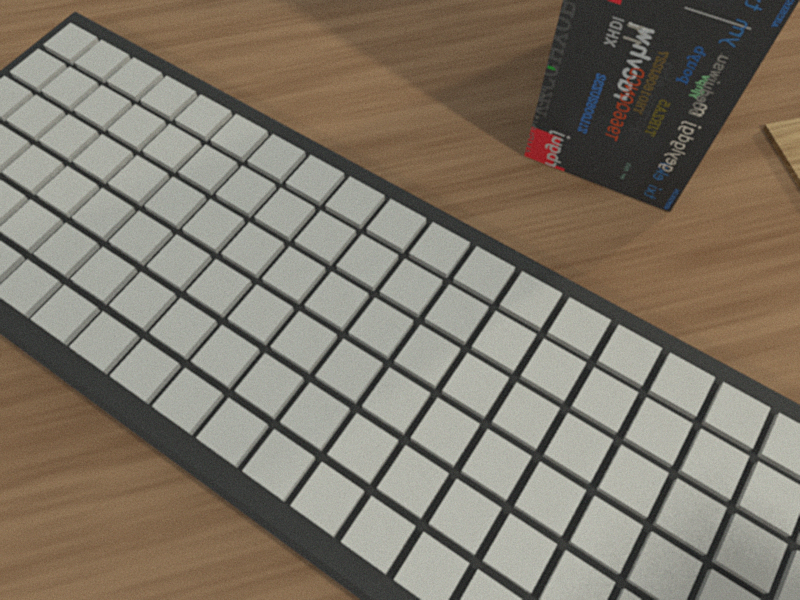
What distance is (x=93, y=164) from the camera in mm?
270

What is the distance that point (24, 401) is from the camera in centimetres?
24.7

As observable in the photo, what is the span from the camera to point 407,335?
240mm

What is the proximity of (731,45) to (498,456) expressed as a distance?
0.476 ft

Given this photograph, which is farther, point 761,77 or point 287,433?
point 761,77

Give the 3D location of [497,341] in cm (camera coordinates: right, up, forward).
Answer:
(3.3, -1.4, 23.5)

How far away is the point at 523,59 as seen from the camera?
0.322 metres

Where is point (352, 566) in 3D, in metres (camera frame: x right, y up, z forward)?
(-0.014, -0.079, 0.206)

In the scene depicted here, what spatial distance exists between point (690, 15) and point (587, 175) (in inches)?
3.39

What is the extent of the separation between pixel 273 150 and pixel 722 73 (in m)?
0.162

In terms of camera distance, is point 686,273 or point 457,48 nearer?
point 686,273

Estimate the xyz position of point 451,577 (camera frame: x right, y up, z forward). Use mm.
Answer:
(15, -81, 201)

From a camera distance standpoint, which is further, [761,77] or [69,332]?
[761,77]

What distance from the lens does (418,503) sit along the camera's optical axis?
0.211 m

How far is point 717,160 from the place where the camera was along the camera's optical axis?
295 millimetres

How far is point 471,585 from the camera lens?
0.657 feet

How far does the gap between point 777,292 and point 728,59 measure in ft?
0.323

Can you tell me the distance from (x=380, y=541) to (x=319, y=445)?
0.035m

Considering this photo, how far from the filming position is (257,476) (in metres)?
0.215

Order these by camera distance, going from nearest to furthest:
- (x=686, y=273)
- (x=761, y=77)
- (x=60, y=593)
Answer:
(x=60, y=593), (x=686, y=273), (x=761, y=77)

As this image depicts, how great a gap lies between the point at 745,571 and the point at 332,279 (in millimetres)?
159

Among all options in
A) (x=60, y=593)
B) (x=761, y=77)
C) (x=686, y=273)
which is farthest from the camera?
(x=761, y=77)

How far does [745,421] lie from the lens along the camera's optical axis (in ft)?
0.730
